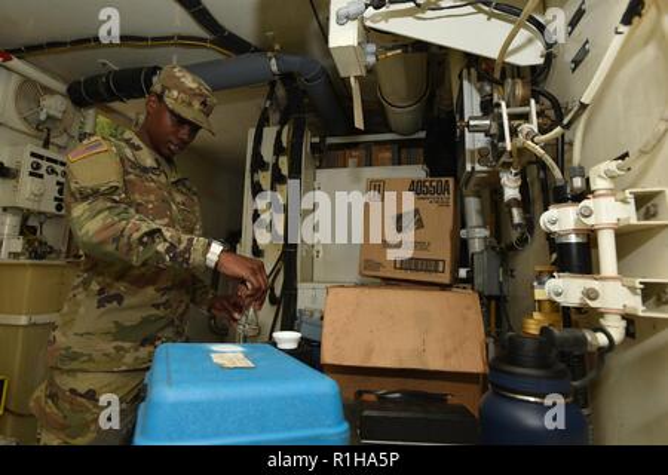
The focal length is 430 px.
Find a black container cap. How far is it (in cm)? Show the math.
Location: (530, 358)
Endpoints: (495, 358), (567, 368)
Size in the image = sqrt((567 - 495)^2 + (368 - 358)^2) = 73 px
Actual size ≈ 11.0 cm
Distance from the camera = focal length * actual size / size in the image = 430 * 11.0 / 73 = 64.8 cm
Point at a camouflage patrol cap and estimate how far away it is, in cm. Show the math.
Location: (186, 95)
Endpoints: (161, 71), (213, 128)
Size in the image = sqrt((213 - 161)^2 + (128 - 71)^2) = 77 px
Actual size ≈ 23.4 cm
Distance from the camera = focal length * actual size / size in the image = 430 * 23.4 / 77 = 130.7 cm
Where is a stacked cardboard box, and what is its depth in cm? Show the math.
Location: (405, 342)
Endpoints: (322, 328), (484, 354)
Size in the image = sqrt((484 - 322)^2 + (354 - 328)^2) = 164 px
Actual size ≈ 39.6 cm
Distance from the camera = focal length * actual size / size in the image = 430 * 39.6 / 164 = 103.8 cm
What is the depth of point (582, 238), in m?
0.76
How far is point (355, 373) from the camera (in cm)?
105.4
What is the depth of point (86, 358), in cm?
114.8
